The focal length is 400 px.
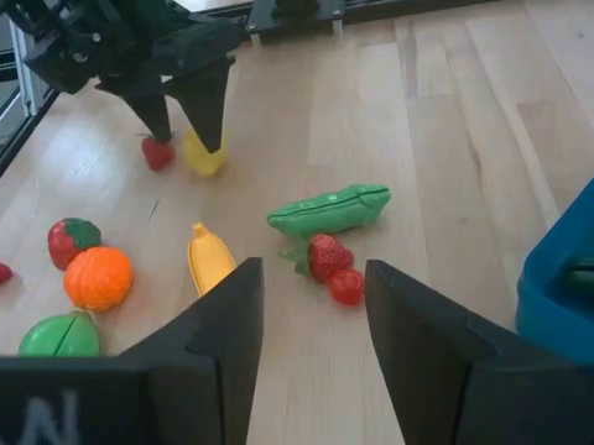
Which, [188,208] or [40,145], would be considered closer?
[188,208]

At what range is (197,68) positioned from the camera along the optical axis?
11.11 inches

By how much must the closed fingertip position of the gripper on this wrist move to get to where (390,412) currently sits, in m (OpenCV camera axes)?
(0.050, 0.094, 0.131)

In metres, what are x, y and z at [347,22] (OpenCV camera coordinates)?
(0.064, -0.257, 0.519)

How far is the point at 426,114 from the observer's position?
0.390 meters

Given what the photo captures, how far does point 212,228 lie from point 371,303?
0.879 feet

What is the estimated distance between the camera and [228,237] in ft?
1.123

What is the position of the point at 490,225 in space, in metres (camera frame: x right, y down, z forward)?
(0.142, 0.002, 0.303)

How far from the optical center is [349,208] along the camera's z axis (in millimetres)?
306

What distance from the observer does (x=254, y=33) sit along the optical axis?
1.714 feet

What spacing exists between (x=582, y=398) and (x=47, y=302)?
1.262 ft

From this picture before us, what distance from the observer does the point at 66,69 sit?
0.869 feet

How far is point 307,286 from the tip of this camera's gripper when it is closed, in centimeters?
19.3

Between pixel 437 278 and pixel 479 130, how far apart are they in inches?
6.19

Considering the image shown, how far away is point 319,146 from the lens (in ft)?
1.283

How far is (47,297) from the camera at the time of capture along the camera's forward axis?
338 mm

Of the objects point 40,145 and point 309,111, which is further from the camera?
point 40,145

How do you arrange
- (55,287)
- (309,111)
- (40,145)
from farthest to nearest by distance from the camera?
1. (40,145)
2. (309,111)
3. (55,287)

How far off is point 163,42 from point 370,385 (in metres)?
0.268

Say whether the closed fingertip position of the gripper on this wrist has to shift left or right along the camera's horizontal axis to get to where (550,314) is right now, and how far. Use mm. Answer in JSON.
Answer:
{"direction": "right", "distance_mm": 119}

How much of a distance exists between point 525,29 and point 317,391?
0.434 metres

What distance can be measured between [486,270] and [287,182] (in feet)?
0.585

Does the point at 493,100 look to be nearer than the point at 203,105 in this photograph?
No

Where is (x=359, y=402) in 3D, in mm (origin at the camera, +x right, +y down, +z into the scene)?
(38, 110, 247)

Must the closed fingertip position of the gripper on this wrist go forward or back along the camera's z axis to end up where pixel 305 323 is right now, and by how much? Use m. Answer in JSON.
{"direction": "forward", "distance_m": 0.174}

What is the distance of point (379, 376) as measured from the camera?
0.254m

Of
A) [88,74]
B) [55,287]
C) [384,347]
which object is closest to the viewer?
[384,347]
